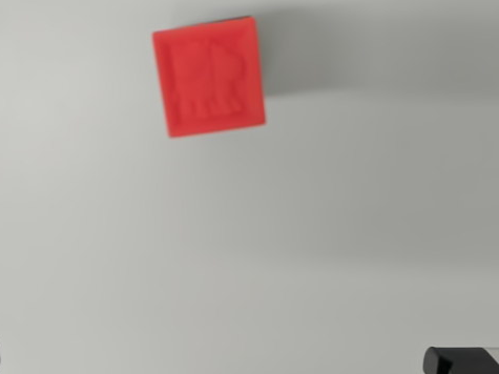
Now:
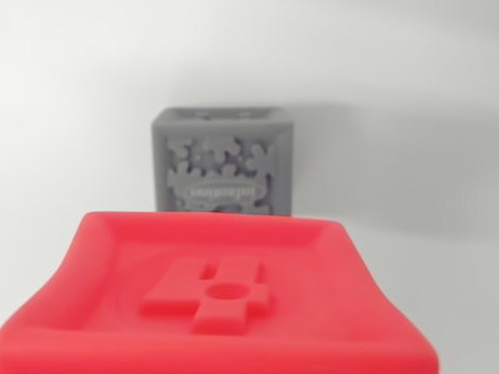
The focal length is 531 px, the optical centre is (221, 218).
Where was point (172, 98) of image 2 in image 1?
[170, 22]
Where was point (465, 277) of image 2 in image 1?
[395, 120]
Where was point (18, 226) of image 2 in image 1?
[82, 134]
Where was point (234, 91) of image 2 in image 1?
[213, 13]
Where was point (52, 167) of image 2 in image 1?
[99, 88]
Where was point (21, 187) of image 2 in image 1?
[81, 105]
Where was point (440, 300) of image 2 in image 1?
[380, 141]
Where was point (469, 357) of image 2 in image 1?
[409, 180]
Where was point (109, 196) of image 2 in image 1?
[140, 102]
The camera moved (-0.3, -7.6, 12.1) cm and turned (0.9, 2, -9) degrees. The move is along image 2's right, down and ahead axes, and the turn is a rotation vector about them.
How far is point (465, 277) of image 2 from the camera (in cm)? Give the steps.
Match in image 1: (395, 120)
Lens distortion: small
With the camera's turn undone = (395, 120) rotated by (-0.9, -2, 9) degrees = (387, 156)
Parallax in y = 156 − 277 = -121 px
Pixels from centre = 156 − 218 = -62 px
Depth = (focal length × move down − pixels from centre × move ahead) ÷ parallax = (531 × (-7.6) − (-62) × 12.1) ÷ (-121) = (-4035.6 − (-750.2)) ÷ (-121) = -3285.4 ÷ (-121) = 27.2 cm
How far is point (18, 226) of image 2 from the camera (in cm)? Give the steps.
Match in image 1: (82, 134)
Lens distortion: small
With the camera's turn undone = (82, 134) rotated by (-0.9, -2, 9) degrees = (77, 119)
Parallax in y = 119 − 226 = -107 px
Pixels from centre = 119 − 218 = -99 px
Depth = (focal length × move down − pixels from centre × move ahead) ÷ parallax = (531 × (-7.6) − (-99) × 12.1) ÷ (-107) = (-4035.6 − (-1197.9)) ÷ (-107) = -2837.7 ÷ (-107) = 26.5 cm
